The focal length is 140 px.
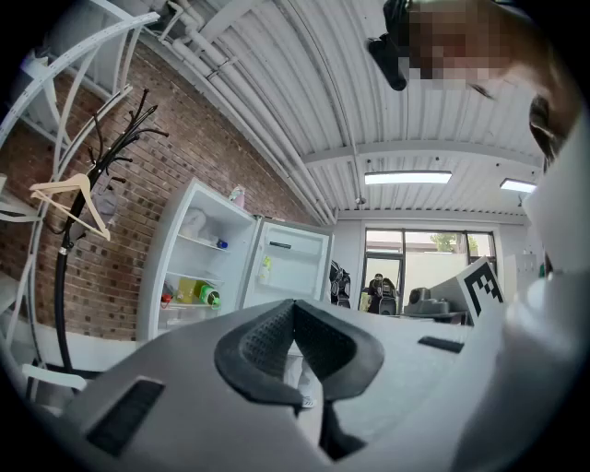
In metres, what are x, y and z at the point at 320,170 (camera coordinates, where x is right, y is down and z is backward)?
(0.427, -1.096, -2.234)

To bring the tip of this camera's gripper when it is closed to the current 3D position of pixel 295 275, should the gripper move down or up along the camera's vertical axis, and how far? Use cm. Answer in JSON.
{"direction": "down", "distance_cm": 18.7}

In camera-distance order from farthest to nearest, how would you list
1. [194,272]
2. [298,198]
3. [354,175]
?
[298,198] > [354,175] > [194,272]

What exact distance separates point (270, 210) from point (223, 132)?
1.12 metres

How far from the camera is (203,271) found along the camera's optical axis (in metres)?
0.98

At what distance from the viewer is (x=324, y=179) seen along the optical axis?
8.023 feet

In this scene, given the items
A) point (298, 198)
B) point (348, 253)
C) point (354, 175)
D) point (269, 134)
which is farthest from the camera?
point (348, 253)

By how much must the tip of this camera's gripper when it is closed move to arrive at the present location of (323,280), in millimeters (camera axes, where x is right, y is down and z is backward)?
(159, 228, -694)

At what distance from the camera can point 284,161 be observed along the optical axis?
1.74m

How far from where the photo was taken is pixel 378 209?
3059 millimetres

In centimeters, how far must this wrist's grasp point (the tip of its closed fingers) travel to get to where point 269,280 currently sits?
70.2

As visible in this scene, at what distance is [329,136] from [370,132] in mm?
531

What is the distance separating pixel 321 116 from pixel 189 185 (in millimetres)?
1652

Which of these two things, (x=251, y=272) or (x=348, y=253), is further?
(x=348, y=253)

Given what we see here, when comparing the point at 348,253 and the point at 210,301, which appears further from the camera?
the point at 348,253

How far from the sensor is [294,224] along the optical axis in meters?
0.89

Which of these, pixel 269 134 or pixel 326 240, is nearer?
pixel 326 240

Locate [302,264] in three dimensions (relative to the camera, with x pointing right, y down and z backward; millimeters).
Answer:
(45, 180, -818)

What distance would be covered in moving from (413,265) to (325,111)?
3.56 metres

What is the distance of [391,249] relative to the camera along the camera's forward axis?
298.8 centimetres

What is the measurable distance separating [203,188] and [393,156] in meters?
2.06

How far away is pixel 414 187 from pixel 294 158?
2.28m

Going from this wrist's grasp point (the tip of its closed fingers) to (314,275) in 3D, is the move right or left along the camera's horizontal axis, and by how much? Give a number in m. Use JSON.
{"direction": "right", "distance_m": 0.109}

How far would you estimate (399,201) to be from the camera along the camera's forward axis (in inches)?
101.71

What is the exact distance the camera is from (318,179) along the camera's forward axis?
239.0cm

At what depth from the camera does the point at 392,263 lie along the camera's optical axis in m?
2.84

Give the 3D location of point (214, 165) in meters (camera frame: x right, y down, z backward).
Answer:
(-0.766, -0.651, -1.132)
